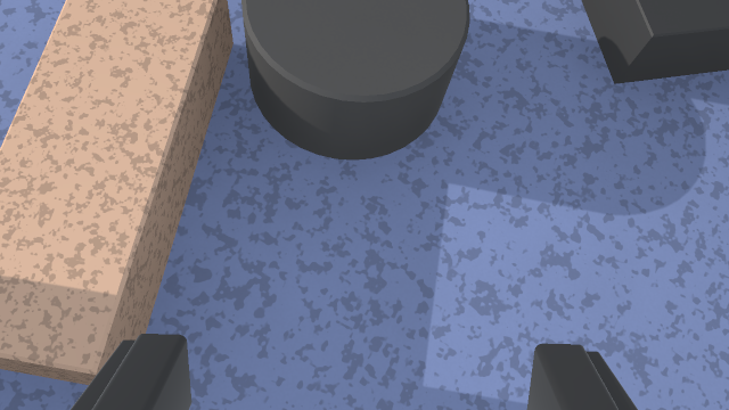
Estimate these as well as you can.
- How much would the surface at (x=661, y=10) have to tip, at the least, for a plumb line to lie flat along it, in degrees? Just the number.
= 90
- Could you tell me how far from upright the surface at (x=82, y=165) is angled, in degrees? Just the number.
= 90
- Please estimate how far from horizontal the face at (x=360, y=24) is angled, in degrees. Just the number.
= 0
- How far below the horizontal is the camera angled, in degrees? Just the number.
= 66
